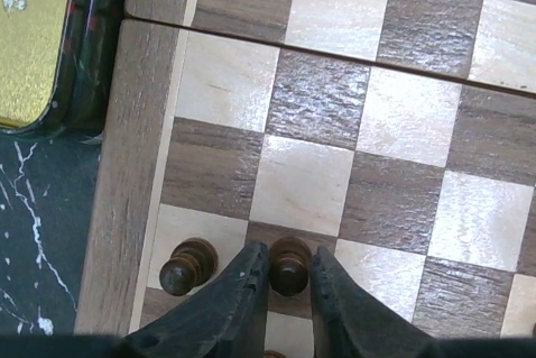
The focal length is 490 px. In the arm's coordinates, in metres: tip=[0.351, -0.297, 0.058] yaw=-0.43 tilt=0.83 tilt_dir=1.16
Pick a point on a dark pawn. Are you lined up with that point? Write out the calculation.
Dark pawn: pixel (190, 267)
Spot straight below the gripper: (288, 251)
Error right in the image ≈ -0.028 m
Error up in the image ≈ -0.003 m
Image right, in the arm's axes = (cos(yaw), sin(yaw)) = (cos(-0.43), sin(-0.43)) = (0.909, -0.417)
Image up, in the arm's axes = (-sin(yaw), cos(yaw)) = (0.417, 0.909)
Move = error right · image right + error up · image up = -0.028 · (0.909, -0.417) + (-0.003) · (0.417, 0.909) = (-0.027, 0.009) m
Goal = tip + move = (0.351, -0.297) + (-0.027, 0.009) = (0.324, -0.288) m
Length of the move = √((-0.027)² + 0.009²) = 0.028 m
Lined up (within 0.02 m)? 0.028 ≥ 0.02, so no
